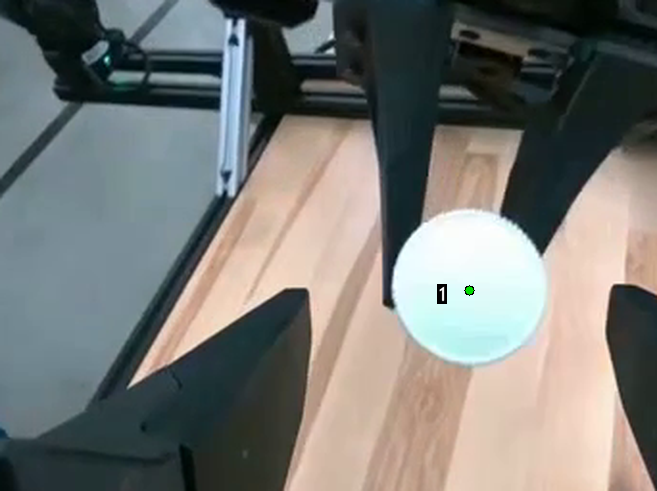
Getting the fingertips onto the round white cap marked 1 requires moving 3 mm to the right, 3 mm up and 2 mm forward.
